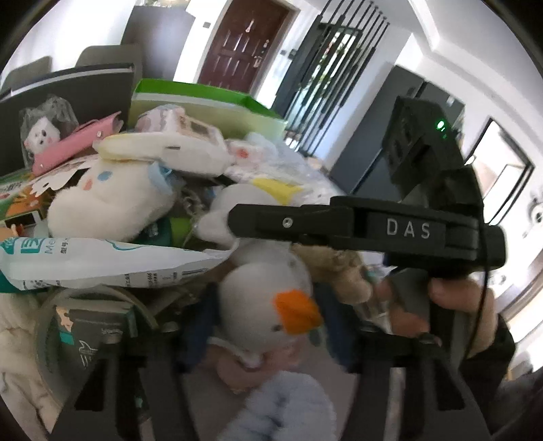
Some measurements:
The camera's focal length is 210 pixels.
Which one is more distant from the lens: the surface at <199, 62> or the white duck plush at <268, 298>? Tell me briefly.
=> The surface at <199, 62> is the farther one.
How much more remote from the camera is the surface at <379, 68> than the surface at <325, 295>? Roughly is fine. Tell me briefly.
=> About 145 cm further away.
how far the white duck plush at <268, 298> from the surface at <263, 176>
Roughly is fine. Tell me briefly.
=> My estimate is 13 cm.
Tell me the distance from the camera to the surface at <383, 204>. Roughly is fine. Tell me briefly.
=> 7 cm, roughly.
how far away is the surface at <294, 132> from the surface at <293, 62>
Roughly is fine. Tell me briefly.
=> About 122 cm.
